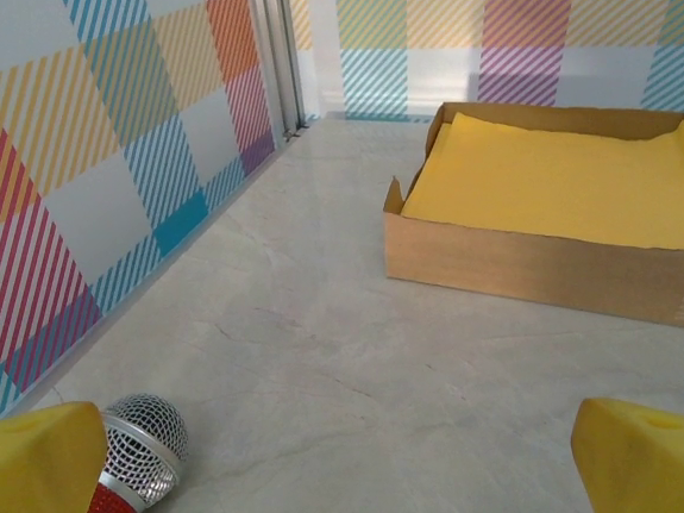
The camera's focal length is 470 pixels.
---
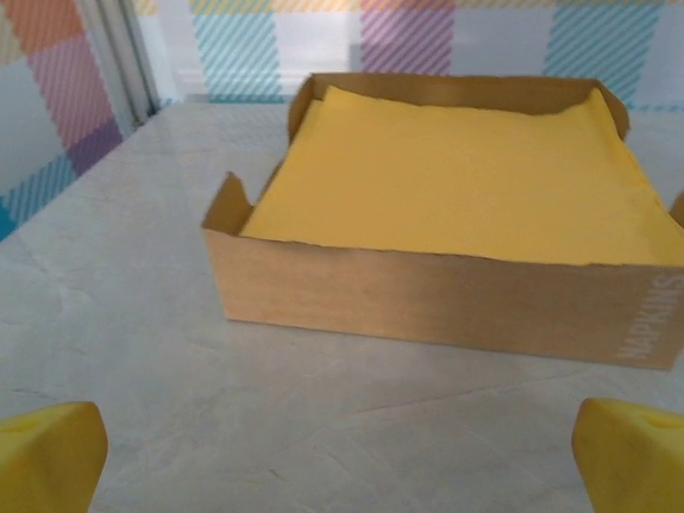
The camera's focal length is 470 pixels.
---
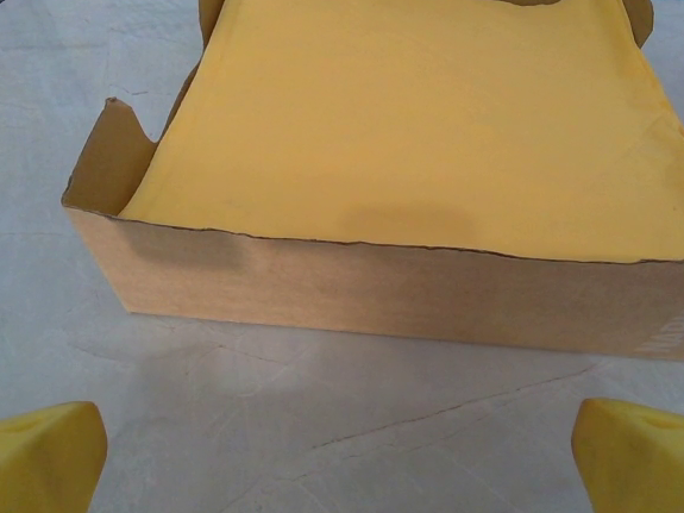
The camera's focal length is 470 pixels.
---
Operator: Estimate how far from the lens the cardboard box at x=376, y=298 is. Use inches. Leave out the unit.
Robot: 5.6
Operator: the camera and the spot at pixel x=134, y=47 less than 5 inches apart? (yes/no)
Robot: No.
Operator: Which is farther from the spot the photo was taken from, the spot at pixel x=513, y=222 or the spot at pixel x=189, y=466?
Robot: spot at pixel x=513, y=222
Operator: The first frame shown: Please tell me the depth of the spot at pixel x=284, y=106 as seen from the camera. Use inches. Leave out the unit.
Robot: 25.4
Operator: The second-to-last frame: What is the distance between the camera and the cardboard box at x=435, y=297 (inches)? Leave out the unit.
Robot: 7.7
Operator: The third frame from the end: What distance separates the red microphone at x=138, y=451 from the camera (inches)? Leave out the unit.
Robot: 7.9
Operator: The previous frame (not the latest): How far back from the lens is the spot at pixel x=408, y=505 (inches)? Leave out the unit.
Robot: 6.4
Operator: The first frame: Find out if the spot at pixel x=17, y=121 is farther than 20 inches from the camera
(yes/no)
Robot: No.
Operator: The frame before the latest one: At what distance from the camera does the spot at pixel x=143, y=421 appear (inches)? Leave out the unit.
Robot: 7.6
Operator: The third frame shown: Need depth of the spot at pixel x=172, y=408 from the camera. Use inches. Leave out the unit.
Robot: 5.9
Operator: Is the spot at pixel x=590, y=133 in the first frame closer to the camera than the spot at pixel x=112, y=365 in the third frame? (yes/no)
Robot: No.
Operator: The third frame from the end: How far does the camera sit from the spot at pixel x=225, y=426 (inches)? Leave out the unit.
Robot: 10.2
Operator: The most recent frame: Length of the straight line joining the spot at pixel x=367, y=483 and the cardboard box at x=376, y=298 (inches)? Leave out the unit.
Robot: 2.2
